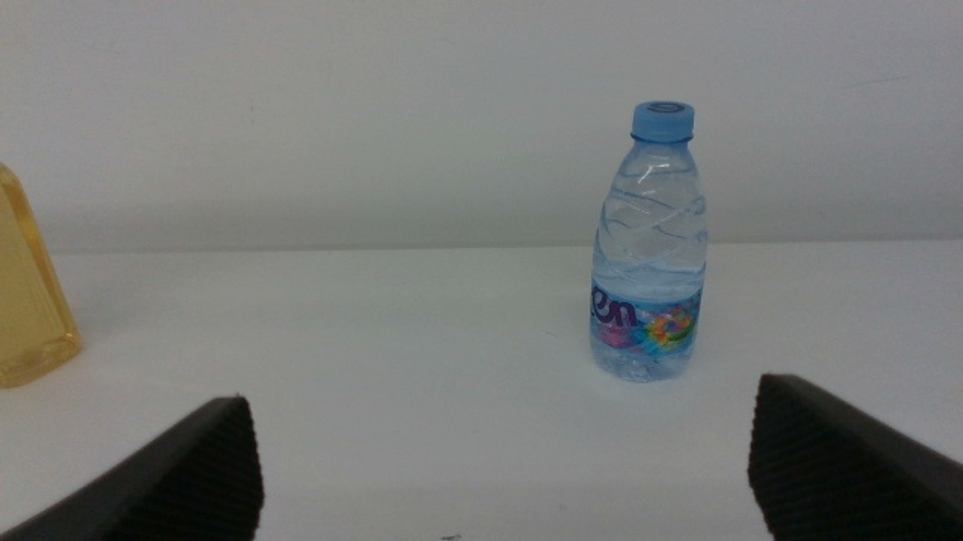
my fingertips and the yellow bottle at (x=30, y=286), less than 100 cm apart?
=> yes
